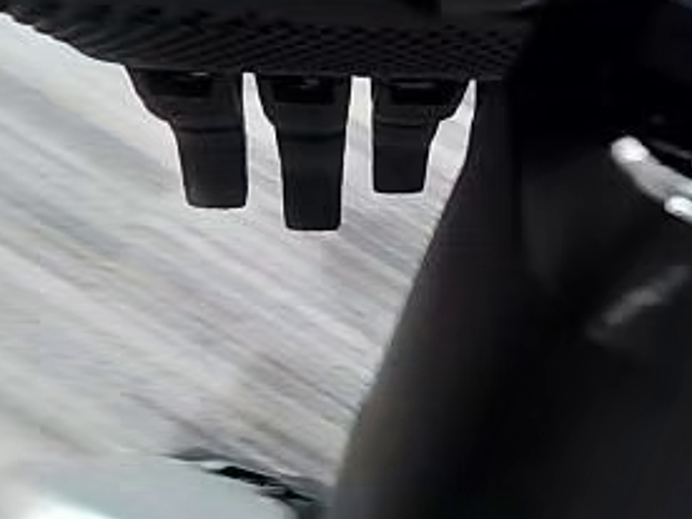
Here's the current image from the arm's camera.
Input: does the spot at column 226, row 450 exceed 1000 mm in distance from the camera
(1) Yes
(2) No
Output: (2)
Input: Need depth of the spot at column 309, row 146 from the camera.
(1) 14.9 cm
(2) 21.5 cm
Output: (1)
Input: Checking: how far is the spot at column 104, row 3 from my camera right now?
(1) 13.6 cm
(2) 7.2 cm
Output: (2)
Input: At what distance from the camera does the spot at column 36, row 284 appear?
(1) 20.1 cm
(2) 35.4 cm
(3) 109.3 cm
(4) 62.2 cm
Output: (4)
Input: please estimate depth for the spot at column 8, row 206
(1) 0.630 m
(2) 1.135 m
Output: (1)
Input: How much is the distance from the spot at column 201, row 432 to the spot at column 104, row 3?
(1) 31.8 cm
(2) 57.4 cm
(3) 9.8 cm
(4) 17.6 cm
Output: (2)
